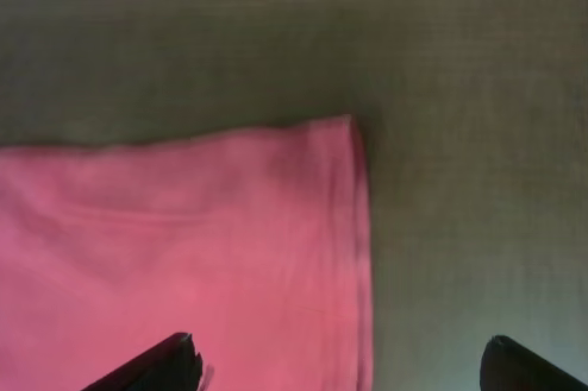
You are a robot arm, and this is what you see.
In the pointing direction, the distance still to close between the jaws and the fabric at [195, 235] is 3.3 in.
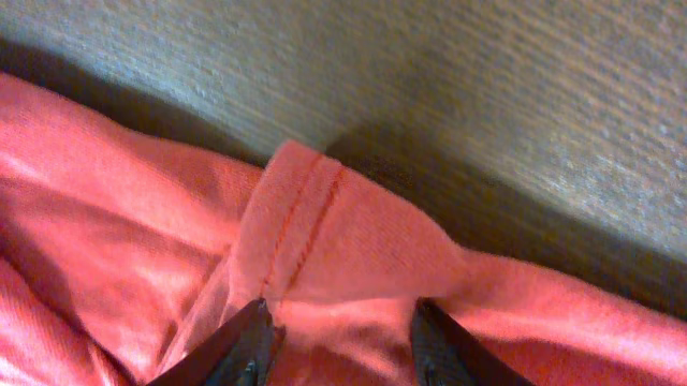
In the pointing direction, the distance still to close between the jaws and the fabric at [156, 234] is 0.4 in.
